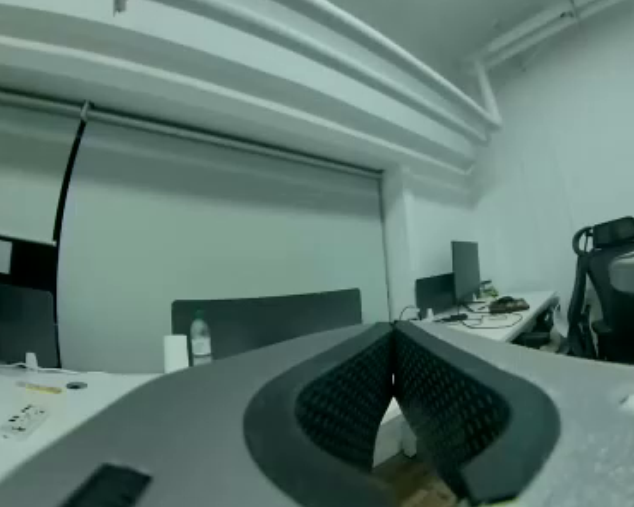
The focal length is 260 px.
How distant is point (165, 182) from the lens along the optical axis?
46.43 inches

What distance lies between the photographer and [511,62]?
1556 millimetres

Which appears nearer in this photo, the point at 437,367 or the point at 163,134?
the point at 437,367

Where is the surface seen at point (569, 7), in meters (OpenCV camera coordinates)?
(1.835, -1.839, 0.757)

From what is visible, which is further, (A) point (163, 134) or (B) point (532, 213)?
(B) point (532, 213)

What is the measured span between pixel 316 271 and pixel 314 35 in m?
1.366

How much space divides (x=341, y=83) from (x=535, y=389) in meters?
1.602

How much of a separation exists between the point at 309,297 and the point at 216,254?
0.483m

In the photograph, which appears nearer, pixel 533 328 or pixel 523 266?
pixel 533 328

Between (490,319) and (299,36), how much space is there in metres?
1.685

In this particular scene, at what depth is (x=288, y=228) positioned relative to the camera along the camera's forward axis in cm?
144.9

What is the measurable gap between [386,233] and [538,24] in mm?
2176

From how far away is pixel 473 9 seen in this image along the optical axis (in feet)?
4.054

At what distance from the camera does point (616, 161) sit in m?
0.977

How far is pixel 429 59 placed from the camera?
1.745 metres

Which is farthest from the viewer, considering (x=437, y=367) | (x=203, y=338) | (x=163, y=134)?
(x=163, y=134)

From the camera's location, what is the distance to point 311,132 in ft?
4.324

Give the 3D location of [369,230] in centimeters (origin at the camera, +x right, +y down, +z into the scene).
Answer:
(34.0, -14.8, 170.0)

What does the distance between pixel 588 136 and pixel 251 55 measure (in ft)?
7.901

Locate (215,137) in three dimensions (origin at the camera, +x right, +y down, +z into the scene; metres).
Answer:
(-0.548, -0.560, 1.264)

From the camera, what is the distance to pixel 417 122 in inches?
62.57

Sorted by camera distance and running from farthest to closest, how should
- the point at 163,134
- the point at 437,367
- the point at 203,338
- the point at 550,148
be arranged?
1. the point at 550,148
2. the point at 163,134
3. the point at 203,338
4. the point at 437,367

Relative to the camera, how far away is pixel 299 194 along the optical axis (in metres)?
1.489
